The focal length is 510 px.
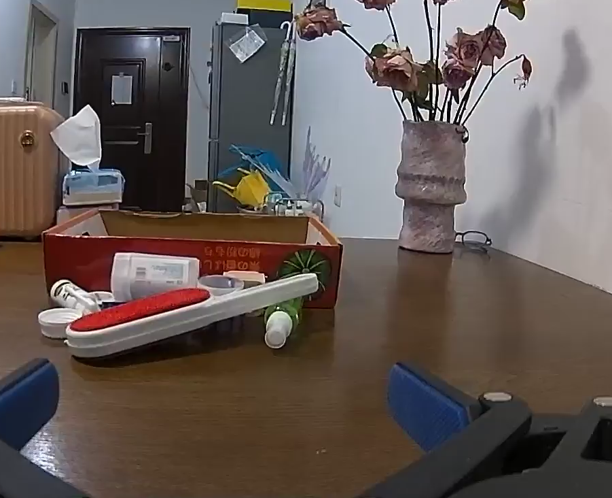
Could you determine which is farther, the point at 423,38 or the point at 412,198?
the point at 423,38

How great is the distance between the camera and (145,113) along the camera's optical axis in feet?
15.673

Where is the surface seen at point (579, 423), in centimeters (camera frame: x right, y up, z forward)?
(5.2, -3.1, 8.0)

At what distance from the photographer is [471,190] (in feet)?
3.775

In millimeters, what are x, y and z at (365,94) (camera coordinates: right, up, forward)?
(248, 604, 1934)

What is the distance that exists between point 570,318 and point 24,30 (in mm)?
3869

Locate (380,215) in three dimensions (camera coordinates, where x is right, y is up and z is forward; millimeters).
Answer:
(268, 118, 1791)

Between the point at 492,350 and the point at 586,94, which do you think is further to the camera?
the point at 586,94

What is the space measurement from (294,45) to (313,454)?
3338mm

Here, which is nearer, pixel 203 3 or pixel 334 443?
pixel 334 443

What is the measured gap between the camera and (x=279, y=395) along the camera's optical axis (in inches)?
13.57

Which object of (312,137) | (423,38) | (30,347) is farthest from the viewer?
(312,137)

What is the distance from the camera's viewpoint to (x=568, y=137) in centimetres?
79.8

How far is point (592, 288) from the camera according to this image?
0.713 meters

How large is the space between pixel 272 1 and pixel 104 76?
2.213m

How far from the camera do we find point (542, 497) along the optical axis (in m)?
0.057

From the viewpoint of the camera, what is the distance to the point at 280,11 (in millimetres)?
3308

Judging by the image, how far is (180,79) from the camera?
15.767 feet

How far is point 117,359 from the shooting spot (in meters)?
0.375

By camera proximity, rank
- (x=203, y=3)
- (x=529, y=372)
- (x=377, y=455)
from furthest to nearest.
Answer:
(x=203, y=3) → (x=529, y=372) → (x=377, y=455)

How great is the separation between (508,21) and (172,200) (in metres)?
4.436

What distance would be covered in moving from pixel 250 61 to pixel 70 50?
2359 millimetres

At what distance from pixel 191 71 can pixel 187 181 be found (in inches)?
44.54
